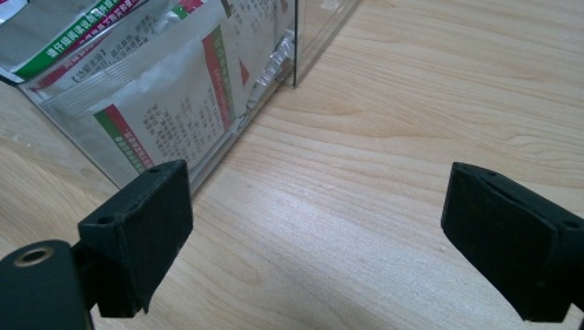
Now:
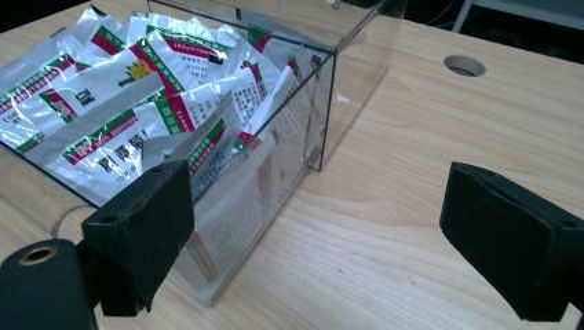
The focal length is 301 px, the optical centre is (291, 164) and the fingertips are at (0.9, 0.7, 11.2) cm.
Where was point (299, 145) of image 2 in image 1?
[264, 37]
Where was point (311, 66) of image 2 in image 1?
out of view
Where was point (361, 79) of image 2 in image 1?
out of view
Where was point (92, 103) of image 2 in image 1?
out of view
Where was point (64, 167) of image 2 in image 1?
out of view
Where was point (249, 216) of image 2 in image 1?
[202, 114]
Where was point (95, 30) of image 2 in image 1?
out of view
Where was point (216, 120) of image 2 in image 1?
out of view
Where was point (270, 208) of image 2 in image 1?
[233, 117]
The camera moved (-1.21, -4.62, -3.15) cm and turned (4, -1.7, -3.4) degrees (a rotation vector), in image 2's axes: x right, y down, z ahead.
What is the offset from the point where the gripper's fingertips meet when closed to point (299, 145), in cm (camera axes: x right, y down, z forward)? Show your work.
Match in image 1: (264, 37)
Lens distortion: small
Corrected for the turn = (264, 37) rotated by (-4, 1.7, 3.4) degrees = (280, 60)
Parallax in y = 60 - 145 = -85 px
Pixels from centre = 60 - 164 = -104 px
Depth = (focal length * move down - pixels from centre * move ahead) / parallax = (301 * (-4.62) - (-104) * (-3.15)) / (-85) = (-1390.62 - 327.6) / (-85) = -1718.22 / (-85) = 20.2 cm
Right of the camera = (x - centre x) * depth / focal length = (299 - 291) * 20.2 / 301 = 0.5 cm
Down from the camera = (y - centre y) * depth / focal length = (145 - 164) * 20.2 / 301 = -1.3 cm
From the fingertips = (right, down, depth) - fingertips = (0.5, -1.3, 20.2) - (0.9, 0.7, 11.2) = (-0.4, -2.0, 9.0) cm
Is that point where the fingertips would close? no
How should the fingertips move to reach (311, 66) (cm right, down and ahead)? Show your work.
Match in image 1: out of view, so can't triangulate
Depth ~ 18.5 cm
Right of the camera = (x - centre x) * depth / focal length = (311 - 291) * 18.5 / 301 = 1.2 cm
Down from the camera = (y - centre y) * depth / focal length = (66 - 164) * 18.5 / 301 = -6.0 cm
From the fingertips = (right, down, depth) - fingertips = (1.2, -6.0, 18.5) - (0.9, 0.7, 11.2) = (0.3, -6.7, 7.3) cm
Is that point where the fingertips would close? no
